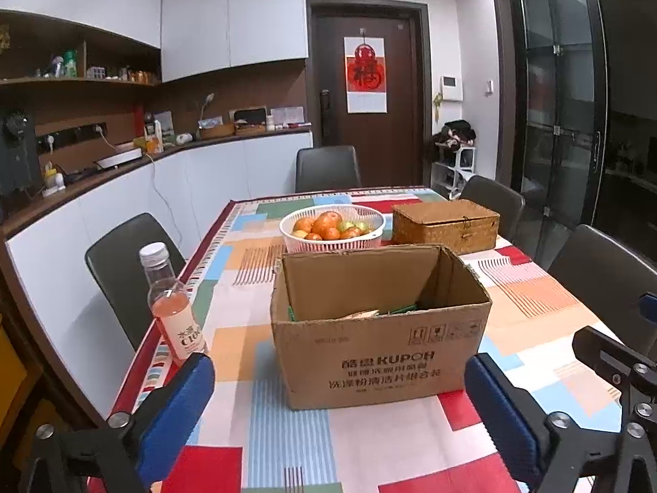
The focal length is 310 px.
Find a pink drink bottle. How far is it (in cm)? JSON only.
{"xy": [174, 306], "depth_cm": 38.4}
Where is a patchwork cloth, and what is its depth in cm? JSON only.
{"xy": [323, 469], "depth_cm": 28.7}
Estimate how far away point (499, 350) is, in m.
0.43
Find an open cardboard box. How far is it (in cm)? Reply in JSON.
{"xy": [378, 354], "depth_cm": 31.3}
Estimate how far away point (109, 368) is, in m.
0.89
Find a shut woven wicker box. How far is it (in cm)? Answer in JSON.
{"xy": [446, 224], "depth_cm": 66.7}
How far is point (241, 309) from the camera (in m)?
0.56
